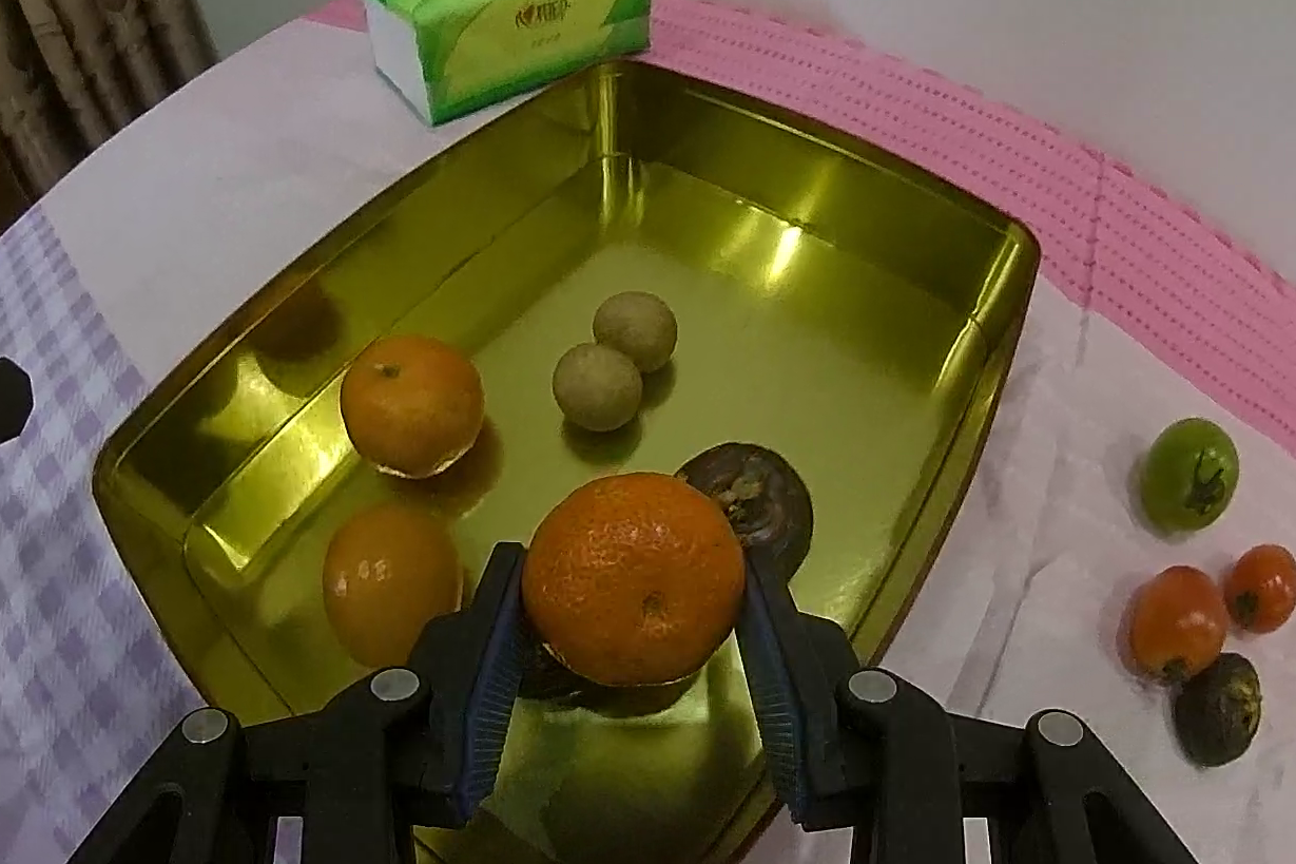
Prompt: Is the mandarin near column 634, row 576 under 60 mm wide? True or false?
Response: True.

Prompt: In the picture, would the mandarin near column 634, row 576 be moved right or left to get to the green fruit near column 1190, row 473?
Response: Right.

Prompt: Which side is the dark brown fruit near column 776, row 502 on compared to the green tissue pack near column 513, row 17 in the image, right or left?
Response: Right.

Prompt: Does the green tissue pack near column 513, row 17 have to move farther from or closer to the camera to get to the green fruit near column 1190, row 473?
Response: Closer.

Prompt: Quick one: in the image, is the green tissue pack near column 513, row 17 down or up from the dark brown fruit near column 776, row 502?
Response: Up.

